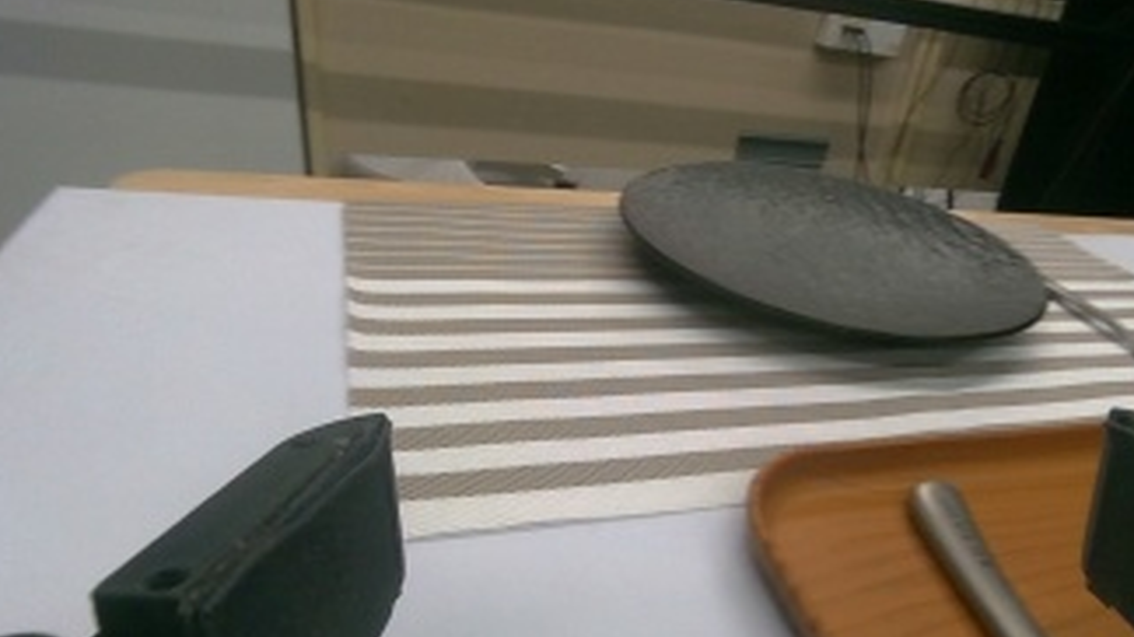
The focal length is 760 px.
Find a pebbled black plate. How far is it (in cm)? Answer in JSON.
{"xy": [817, 246], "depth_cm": 39.6}
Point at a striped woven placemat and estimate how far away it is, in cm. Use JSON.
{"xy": [593, 393], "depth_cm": 26.0}
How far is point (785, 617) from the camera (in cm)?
18.9
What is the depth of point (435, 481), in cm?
21.0
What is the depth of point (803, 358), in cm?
30.5
